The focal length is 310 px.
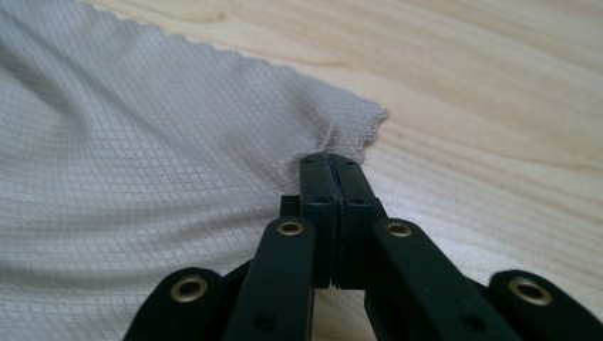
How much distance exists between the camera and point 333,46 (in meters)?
0.146

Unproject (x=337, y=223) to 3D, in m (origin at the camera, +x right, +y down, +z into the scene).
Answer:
(0.010, 0.014, 0.080)

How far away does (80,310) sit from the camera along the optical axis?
0.275 feet

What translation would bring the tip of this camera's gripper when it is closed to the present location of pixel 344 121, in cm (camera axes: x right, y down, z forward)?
(0.7, -2.6, 0.0)

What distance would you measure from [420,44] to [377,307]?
0.127 m

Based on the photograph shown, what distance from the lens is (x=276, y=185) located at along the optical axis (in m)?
0.101

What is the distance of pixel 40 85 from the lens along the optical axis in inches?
4.79

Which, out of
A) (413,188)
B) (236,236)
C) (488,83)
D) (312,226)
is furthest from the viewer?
(488,83)

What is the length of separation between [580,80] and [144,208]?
0.192 metres

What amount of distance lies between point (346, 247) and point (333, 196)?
14mm

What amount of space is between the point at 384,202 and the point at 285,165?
0.136 ft

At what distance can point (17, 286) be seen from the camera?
3.40 inches

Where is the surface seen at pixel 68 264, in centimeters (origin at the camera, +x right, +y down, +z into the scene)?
(-6.7, 2.7, 8.9)

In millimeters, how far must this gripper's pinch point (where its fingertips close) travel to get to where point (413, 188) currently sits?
35

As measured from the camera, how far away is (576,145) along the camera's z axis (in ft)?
0.420

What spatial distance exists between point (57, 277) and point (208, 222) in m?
0.044

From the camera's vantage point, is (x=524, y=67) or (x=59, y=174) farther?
(x=524, y=67)

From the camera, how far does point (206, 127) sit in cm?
11.0

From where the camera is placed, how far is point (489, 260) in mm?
108

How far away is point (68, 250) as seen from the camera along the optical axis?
9.0 cm

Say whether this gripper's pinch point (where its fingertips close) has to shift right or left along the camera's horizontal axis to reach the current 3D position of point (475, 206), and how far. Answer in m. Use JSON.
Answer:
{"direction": "right", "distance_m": 0.057}

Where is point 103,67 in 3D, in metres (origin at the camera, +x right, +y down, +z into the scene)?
(-0.082, -0.043, 0.127)

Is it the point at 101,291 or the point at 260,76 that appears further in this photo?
the point at 260,76

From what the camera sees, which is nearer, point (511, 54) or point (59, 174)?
point (59, 174)

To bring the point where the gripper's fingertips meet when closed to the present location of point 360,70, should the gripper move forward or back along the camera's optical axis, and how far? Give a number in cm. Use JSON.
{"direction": "forward", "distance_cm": 2.9}

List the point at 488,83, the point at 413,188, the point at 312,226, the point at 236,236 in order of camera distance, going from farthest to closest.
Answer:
the point at 488,83 > the point at 413,188 > the point at 236,236 > the point at 312,226

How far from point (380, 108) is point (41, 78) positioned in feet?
0.453
